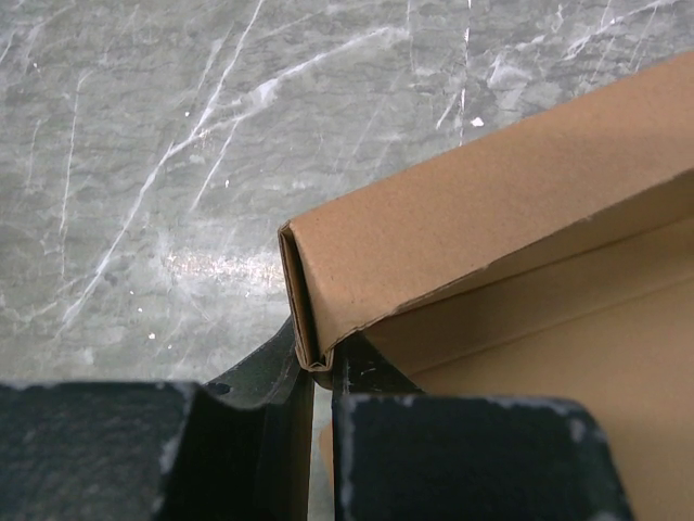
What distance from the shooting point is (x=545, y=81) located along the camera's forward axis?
0.240m

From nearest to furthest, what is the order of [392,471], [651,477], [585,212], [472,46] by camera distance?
[392,471], [585,212], [651,477], [472,46]

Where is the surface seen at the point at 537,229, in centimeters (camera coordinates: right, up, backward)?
(4.7, 0.8, -10.4)

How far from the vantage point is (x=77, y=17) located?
25.9cm

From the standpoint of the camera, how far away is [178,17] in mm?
256

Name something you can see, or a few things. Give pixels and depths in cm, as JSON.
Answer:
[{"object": "paper box", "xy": [488, 218], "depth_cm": 10.6}]

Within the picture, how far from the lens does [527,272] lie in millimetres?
218

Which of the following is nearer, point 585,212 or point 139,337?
point 585,212

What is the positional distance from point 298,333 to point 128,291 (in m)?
0.154

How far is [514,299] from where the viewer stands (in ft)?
0.707

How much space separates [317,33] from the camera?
0.251 meters

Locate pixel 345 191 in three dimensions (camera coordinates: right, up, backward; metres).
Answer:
(0.000, 0.039, -0.230)

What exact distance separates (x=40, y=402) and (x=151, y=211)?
0.714 feet

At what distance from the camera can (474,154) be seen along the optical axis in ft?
0.381

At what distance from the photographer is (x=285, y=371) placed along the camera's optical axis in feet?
0.285

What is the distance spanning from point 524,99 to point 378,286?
0.193 m

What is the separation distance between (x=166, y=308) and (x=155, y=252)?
0.031 metres

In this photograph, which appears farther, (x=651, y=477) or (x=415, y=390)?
(x=651, y=477)
